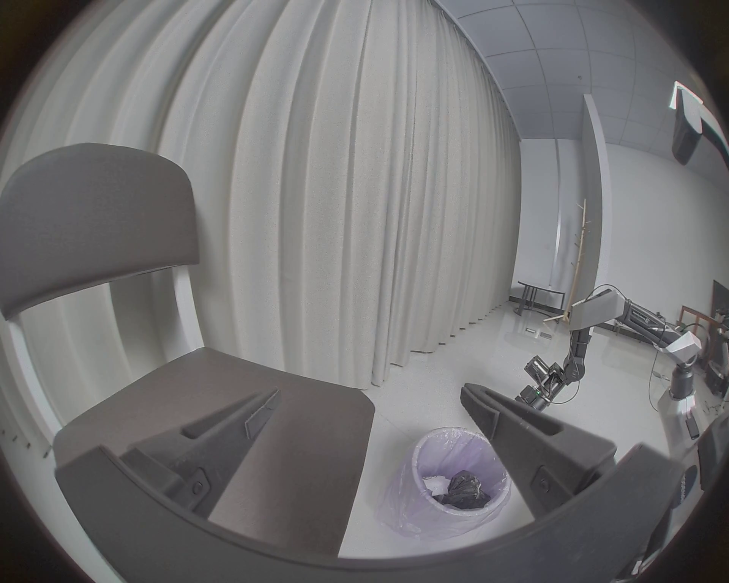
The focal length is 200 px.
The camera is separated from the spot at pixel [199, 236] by 354 mm.
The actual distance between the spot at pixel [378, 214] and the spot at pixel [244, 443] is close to 700 mm.
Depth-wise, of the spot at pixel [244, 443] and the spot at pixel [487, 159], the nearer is the spot at pixel [244, 443].
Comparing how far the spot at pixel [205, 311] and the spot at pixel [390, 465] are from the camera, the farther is the spot at pixel [390, 465].
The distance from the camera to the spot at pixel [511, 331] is 1621 mm.
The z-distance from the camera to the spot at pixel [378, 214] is 666 mm.
